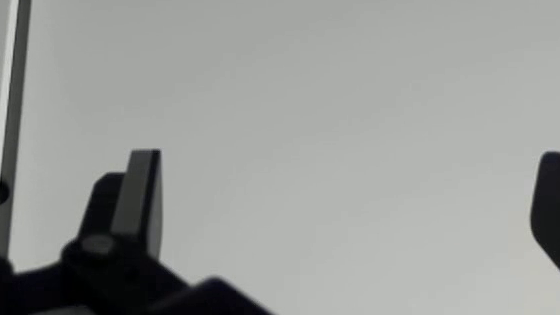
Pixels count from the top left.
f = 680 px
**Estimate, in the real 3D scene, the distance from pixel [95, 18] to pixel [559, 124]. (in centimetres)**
around 29.1 centimetres

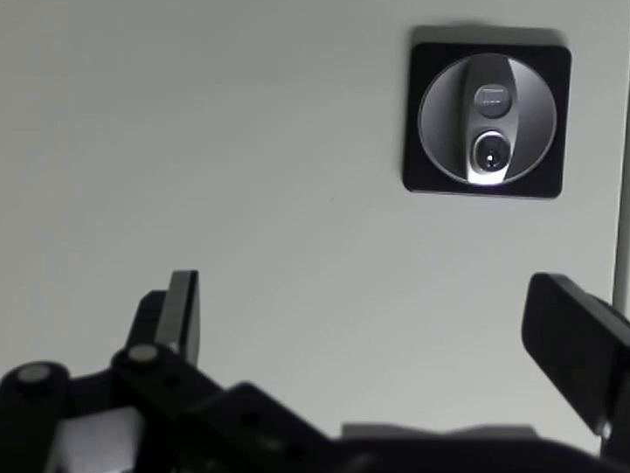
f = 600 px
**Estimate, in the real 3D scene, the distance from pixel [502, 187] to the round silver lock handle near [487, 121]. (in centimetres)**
around 3.9 centimetres

